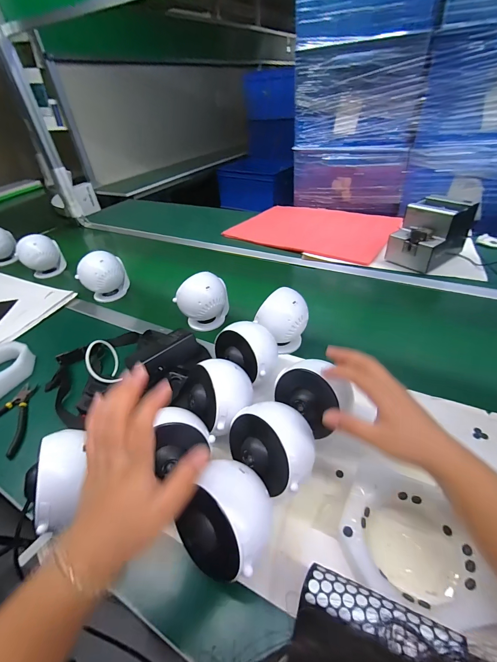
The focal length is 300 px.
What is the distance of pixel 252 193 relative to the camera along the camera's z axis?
2273mm

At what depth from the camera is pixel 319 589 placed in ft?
0.87

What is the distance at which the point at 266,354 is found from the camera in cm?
46.8

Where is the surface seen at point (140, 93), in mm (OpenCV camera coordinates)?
(-744, -1640, 2044)

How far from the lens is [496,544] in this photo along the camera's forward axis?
9.55 inches

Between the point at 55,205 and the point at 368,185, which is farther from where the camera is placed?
the point at 55,205

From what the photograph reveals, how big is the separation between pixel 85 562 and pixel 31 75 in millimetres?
2286

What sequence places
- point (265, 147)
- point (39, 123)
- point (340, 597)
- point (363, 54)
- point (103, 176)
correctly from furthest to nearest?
1. point (265, 147)
2. point (103, 176)
3. point (39, 123)
4. point (363, 54)
5. point (340, 597)

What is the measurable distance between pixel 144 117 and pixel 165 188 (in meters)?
0.49

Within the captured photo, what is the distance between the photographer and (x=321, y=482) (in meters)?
0.40

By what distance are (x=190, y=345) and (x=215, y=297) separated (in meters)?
0.12

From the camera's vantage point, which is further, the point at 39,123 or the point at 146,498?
the point at 39,123

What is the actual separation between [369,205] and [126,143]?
1.80 m

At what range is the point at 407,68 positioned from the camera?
88.8cm

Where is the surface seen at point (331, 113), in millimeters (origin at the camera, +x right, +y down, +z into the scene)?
(289, -763, 1036)

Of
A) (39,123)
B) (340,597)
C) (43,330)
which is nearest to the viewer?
(340,597)

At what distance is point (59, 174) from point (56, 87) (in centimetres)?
79.7

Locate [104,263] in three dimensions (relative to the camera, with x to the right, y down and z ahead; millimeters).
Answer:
(-368, -174, 757)

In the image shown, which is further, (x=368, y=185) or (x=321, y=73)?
(x=368, y=185)

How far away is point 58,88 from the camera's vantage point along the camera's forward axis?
5.177 ft

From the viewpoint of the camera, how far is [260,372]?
45.9 centimetres

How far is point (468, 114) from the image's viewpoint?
2.924 ft

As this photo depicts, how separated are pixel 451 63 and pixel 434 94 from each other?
0.241ft
